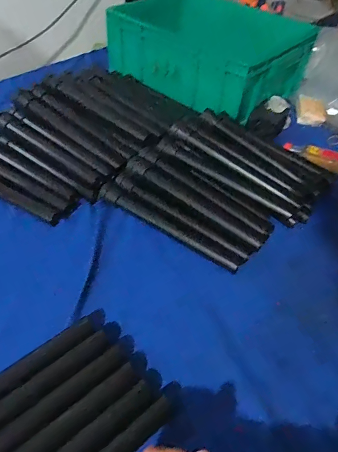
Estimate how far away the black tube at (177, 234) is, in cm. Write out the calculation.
Endpoints: (102, 187), (238, 266)
Physical size ≈ 24.4 cm
Size in the image = √((238 − 102)² + (266 − 187)²) = 157 px
Focal length ≈ 360 px
Depth = focal length × physical size / size in the image = 360 × 24.4 / 157 = 55.9 cm
